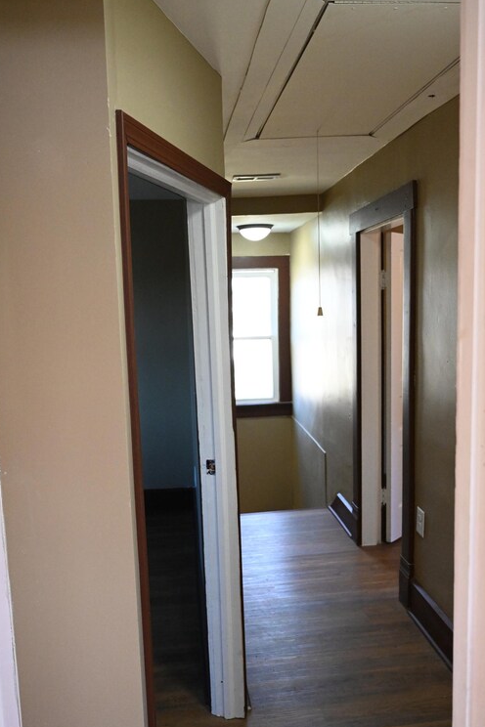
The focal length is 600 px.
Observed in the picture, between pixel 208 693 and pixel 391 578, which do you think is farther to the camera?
pixel 391 578

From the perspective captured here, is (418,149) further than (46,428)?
Yes

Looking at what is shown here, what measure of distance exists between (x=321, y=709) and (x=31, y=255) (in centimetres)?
216

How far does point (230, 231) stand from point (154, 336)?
2.42 m

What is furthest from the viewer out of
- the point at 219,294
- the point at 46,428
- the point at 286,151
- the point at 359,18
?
the point at 286,151

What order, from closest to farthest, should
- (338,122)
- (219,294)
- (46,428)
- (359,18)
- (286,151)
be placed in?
(46,428)
(359,18)
(219,294)
(338,122)
(286,151)

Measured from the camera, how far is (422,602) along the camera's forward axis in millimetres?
3021

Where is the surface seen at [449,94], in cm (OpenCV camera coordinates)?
(85, -110, 250)

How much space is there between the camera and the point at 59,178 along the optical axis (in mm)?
1395

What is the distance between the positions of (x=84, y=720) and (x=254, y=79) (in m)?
2.15

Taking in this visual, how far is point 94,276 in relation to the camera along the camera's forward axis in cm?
142

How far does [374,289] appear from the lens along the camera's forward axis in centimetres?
394

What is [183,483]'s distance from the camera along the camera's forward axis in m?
4.71

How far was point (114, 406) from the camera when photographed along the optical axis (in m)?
1.46

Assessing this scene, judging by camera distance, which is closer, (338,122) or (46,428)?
(46,428)

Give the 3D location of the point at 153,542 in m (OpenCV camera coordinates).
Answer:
(-0.62, 1.24, 4.12)

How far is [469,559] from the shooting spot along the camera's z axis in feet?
2.12

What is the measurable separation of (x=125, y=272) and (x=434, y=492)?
2.01 m

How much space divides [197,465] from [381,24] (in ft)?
5.38

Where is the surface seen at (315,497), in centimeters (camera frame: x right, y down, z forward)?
(68, 125, 556)

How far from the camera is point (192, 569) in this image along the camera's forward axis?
3734mm

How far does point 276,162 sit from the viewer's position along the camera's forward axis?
3.76 metres

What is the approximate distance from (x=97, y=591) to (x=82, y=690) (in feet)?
0.87
